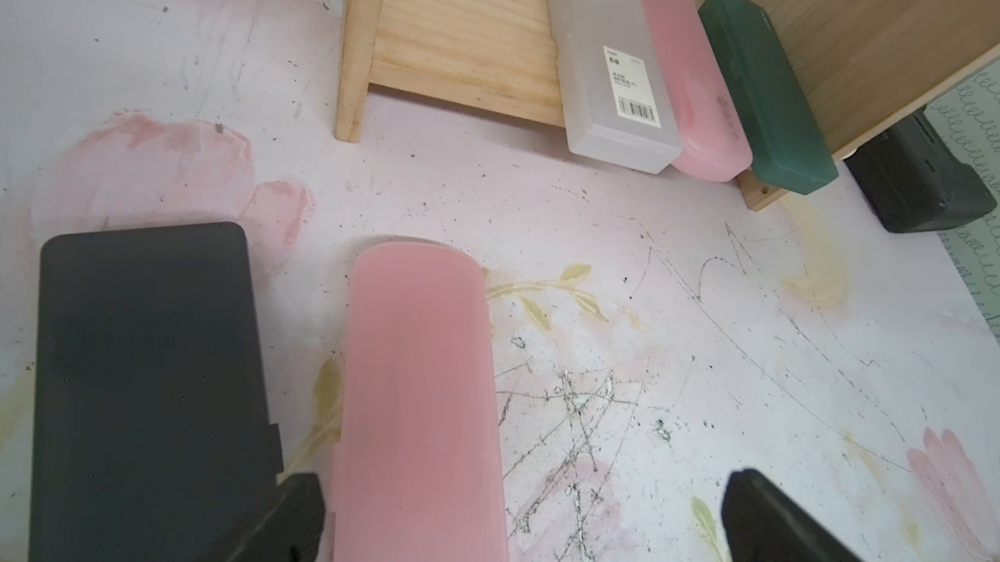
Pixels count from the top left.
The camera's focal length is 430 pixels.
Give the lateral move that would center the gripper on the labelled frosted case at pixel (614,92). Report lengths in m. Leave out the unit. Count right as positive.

0.055

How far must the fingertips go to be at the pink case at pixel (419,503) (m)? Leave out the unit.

0.118

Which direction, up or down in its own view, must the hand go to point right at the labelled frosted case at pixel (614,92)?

up

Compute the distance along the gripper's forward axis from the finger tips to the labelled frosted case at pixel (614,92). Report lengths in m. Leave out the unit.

0.209

